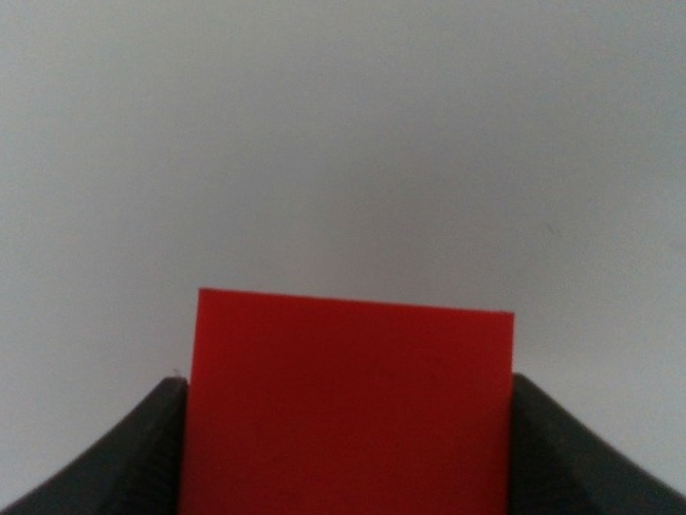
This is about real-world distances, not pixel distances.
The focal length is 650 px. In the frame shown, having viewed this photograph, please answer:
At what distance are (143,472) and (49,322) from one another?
0.114 meters

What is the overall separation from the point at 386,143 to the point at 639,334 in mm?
91

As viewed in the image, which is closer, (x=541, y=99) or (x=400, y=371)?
(x=400, y=371)

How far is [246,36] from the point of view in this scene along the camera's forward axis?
7.48 inches

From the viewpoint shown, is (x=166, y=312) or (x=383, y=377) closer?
(x=383, y=377)

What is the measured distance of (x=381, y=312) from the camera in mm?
109

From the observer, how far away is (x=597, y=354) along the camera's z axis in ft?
0.633

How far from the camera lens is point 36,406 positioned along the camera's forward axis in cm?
18.1

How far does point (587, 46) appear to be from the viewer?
19.9 cm

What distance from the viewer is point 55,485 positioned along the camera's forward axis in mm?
77

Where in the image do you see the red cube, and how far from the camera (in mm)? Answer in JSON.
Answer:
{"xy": [351, 402], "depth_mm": 107}

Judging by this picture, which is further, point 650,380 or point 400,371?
point 650,380

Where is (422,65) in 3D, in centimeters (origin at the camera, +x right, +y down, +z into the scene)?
(2.3, -5.7, 19.4)

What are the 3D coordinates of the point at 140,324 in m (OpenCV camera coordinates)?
(-0.058, 0.019, 0.184)

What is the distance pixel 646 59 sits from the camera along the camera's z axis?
0.201 metres

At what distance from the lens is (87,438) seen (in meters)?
0.182

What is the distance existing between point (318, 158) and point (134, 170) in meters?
0.054

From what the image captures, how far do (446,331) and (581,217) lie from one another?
0.103 metres
